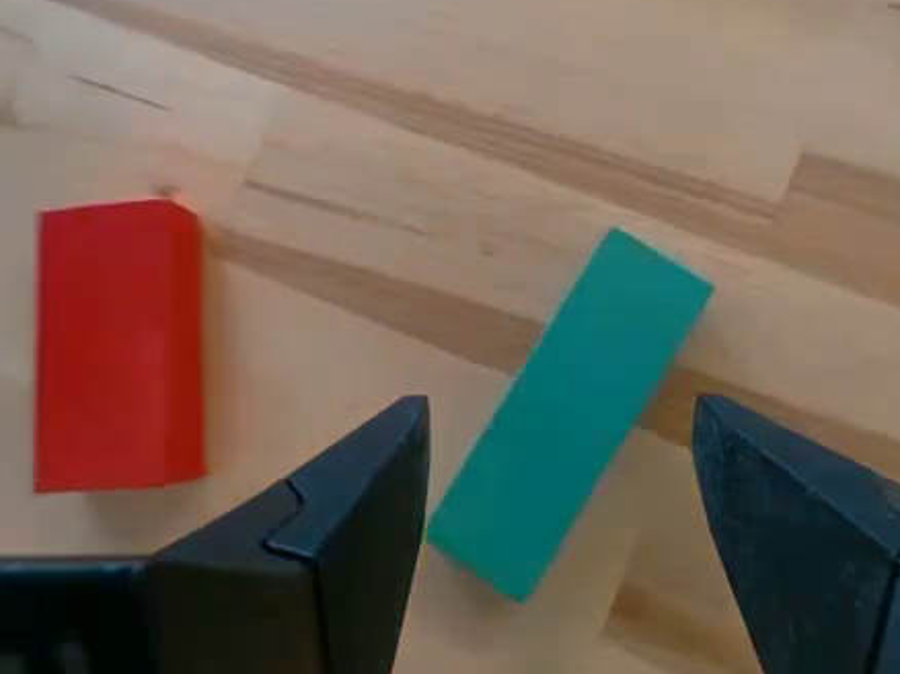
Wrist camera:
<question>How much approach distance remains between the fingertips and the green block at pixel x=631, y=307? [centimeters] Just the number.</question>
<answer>2.9</answer>
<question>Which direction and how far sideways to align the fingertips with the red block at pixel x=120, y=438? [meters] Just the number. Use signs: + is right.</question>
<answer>-0.091</answer>
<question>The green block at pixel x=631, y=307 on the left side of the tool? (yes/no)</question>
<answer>No</answer>
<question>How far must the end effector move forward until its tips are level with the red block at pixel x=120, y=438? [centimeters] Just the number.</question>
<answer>2.4</answer>
